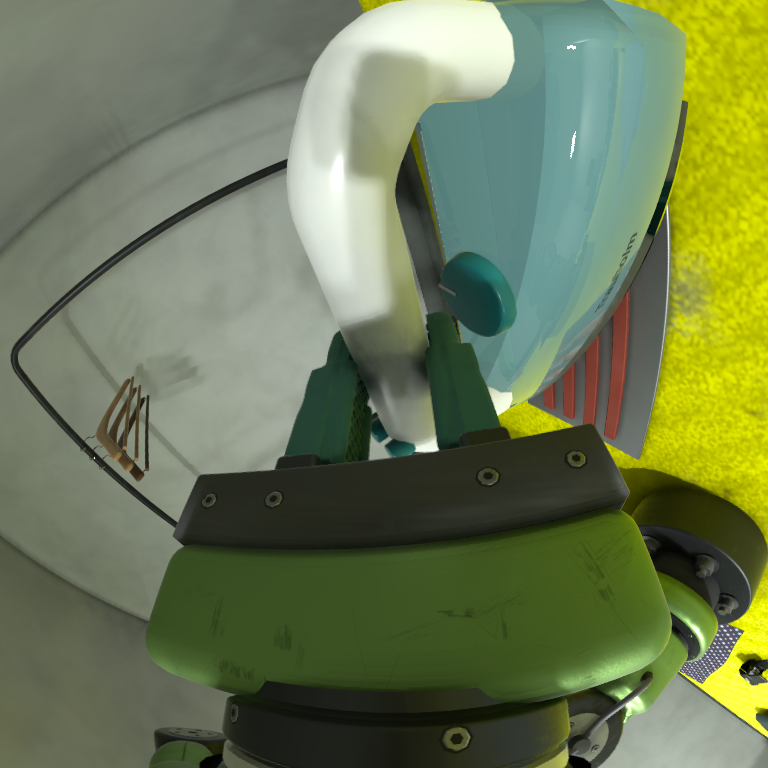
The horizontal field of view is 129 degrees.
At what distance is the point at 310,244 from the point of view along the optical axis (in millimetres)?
83

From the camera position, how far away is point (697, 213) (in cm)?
11.1

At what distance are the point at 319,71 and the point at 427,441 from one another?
156 millimetres

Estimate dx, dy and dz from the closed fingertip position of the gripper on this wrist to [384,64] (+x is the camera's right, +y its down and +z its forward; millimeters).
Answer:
(-5, -53, -101)

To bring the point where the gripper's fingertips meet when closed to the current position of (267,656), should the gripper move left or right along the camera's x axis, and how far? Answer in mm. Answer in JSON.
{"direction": "left", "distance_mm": 23}

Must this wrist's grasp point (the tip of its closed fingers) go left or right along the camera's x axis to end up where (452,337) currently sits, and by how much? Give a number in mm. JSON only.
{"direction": "right", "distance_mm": 19}

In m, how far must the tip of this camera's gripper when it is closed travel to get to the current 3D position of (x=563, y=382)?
0.200

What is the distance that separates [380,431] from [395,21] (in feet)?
0.546

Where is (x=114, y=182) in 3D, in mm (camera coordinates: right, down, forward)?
(-871, -651, 719)

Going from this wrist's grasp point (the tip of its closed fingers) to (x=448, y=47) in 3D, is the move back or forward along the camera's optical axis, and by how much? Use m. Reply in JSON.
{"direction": "back", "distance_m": 0.101}

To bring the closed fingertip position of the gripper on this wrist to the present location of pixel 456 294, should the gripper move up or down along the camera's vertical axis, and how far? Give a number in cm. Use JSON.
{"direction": "up", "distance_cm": 2.5}

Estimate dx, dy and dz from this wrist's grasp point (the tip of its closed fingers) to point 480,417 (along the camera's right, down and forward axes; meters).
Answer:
(0.019, 0.025, -0.067)

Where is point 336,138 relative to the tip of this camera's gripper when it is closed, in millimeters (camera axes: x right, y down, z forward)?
(-16, -38, -91)

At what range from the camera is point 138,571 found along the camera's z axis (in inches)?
51.65

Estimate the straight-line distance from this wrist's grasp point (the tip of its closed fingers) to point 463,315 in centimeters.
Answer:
3.7

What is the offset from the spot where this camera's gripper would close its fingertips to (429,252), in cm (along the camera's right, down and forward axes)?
(21.1, -60.8, 137.6)

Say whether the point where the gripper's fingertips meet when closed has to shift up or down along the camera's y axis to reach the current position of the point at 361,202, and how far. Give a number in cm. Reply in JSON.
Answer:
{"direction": "up", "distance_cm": 2.6}

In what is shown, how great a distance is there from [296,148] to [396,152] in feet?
0.079

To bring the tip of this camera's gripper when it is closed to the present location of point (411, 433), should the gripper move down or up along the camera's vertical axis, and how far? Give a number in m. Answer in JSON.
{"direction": "down", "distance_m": 0.040}

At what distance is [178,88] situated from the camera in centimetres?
50.2
